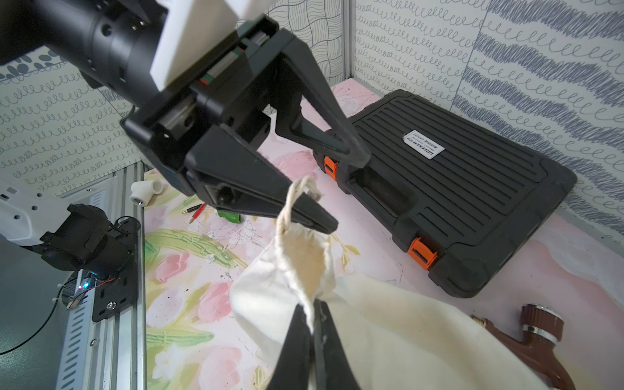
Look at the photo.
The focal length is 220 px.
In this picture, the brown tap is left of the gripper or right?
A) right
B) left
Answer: A) right
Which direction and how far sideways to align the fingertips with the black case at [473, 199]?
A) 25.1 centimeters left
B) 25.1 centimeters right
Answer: B) 25.1 centimeters right
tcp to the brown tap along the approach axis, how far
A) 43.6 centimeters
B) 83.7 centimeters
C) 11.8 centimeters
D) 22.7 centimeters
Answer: C) 11.8 centimeters
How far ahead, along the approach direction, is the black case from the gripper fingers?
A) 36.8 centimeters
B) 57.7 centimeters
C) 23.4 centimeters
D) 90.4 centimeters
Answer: C) 23.4 centimeters
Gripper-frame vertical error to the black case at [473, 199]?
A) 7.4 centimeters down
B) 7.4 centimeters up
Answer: A) 7.4 centimeters down
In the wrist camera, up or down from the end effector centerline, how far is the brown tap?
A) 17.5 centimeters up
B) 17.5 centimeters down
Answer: B) 17.5 centimeters down
